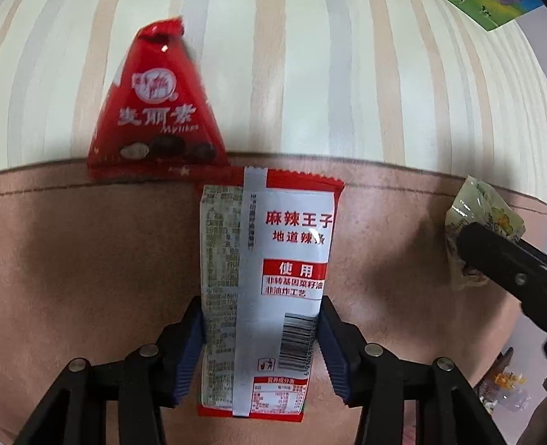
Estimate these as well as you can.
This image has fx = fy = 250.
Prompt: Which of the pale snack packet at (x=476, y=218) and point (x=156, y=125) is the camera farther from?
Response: The farther one is the pale snack packet at (x=476, y=218).

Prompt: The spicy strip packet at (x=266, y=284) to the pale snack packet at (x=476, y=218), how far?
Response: It comes to 12.8 cm.

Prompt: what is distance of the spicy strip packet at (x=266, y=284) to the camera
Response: The depth is 9.5 cm.

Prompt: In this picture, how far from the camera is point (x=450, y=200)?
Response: It's roughly 12.8 cm from the lens.

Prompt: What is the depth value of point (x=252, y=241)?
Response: It's roughly 9.3 cm from the lens.

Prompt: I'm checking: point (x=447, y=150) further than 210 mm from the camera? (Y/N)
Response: N

